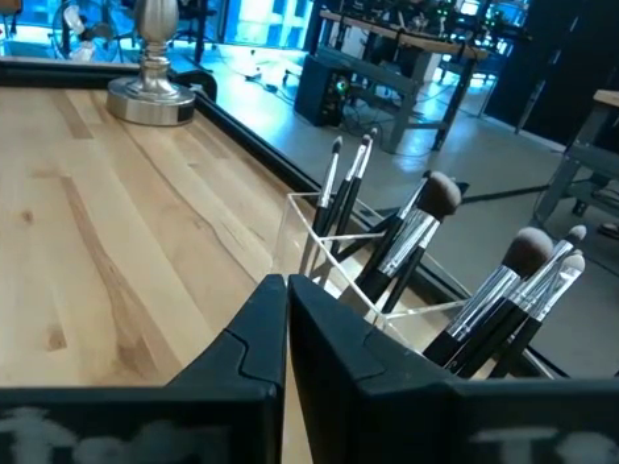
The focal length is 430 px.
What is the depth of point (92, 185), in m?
0.423
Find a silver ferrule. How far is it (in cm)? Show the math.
Position in the image: (502, 280)
Opposite edges: (450, 334), (512, 270)
Size in pixels = sqrt((512 - 450)^2 + (334 - 270)^2) = 89 px
Physical size ≈ 4.6 cm
Distance from the camera = focal length * physical size / size in pixels = 430 * 4.6 / 89 = 22.2 cm
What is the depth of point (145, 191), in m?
0.432
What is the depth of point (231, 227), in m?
0.402
